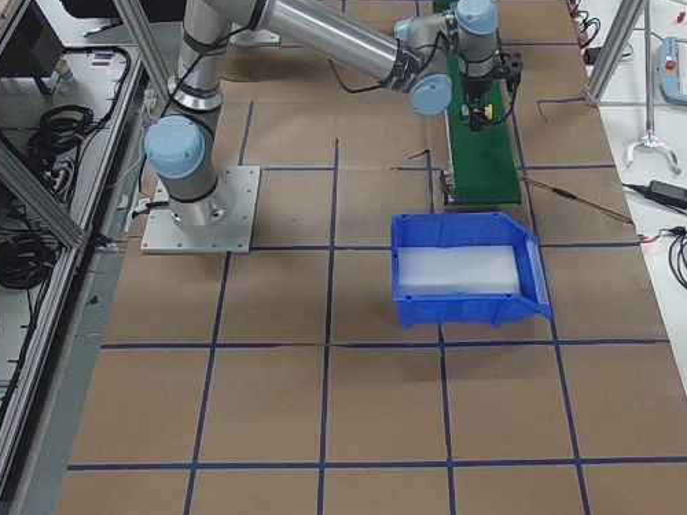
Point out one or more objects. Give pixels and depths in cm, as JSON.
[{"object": "aluminium rack frame", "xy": [43, 149], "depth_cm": 216.0}, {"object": "white foam pad right bin", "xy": [432, 269], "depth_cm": 111.6}, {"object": "black power adapter", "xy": [661, 191], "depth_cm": 132.9}, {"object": "grey claw stand", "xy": [650, 140], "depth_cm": 141.9}]
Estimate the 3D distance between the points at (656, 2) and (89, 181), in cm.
227.3
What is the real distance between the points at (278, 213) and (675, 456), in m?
0.98
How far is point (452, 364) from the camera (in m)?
1.04
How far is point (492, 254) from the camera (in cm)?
112.9
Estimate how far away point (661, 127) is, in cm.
145.8
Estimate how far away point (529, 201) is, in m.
1.24
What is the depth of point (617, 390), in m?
1.00
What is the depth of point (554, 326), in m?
1.08
